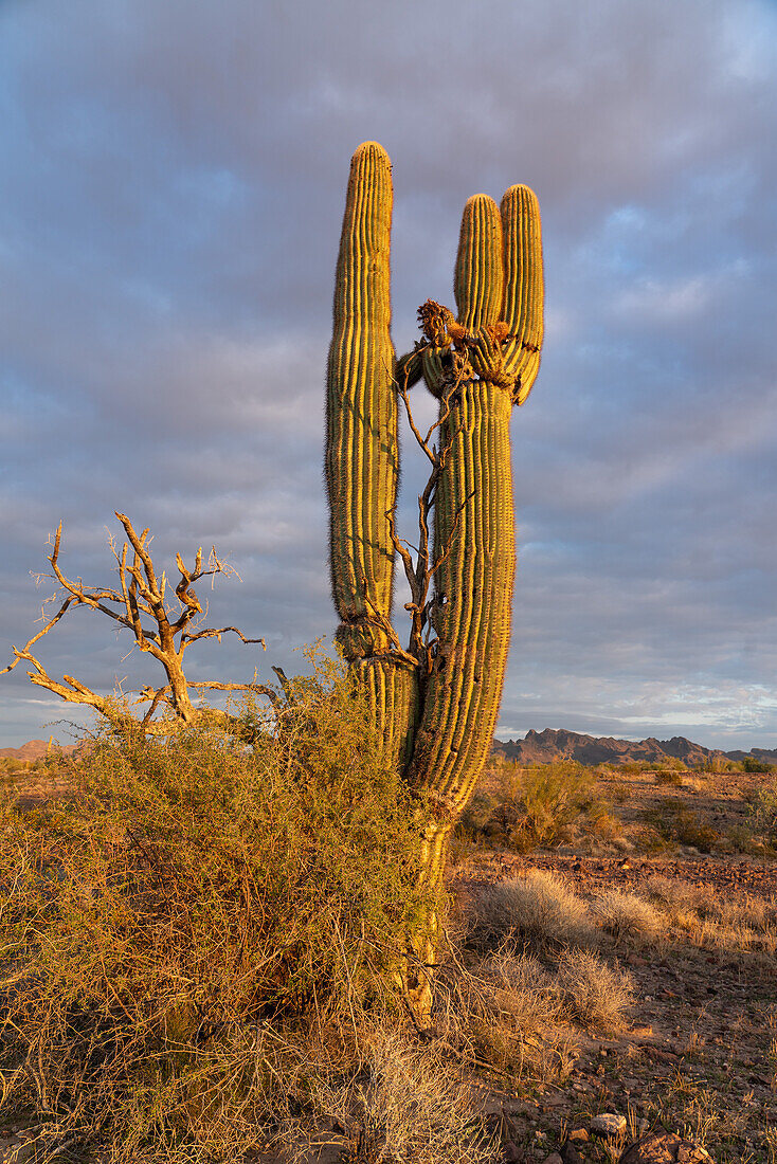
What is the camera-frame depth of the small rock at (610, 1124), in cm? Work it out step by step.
Edge pixels: (589, 1125), (626, 1125)
Physical size parallel to the image plane ≈ 23.5 cm
Apparent size = 626 - 589 = 37 px
Focal length ≈ 720 px
Depth = focal length · physical size / apparent size = 720 · 23.5 / 37 = 457.3 cm
